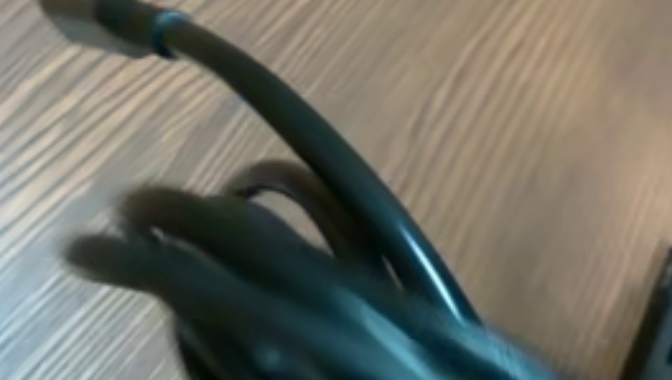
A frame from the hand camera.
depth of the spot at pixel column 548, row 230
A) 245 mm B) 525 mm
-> B
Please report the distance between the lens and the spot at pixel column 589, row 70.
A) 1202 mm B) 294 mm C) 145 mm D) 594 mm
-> D
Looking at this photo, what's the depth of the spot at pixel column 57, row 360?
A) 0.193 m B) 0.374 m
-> B
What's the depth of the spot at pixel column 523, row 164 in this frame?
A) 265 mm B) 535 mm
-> B
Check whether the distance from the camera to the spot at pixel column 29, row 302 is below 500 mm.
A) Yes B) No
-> A
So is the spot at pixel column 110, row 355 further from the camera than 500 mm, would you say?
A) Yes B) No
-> B
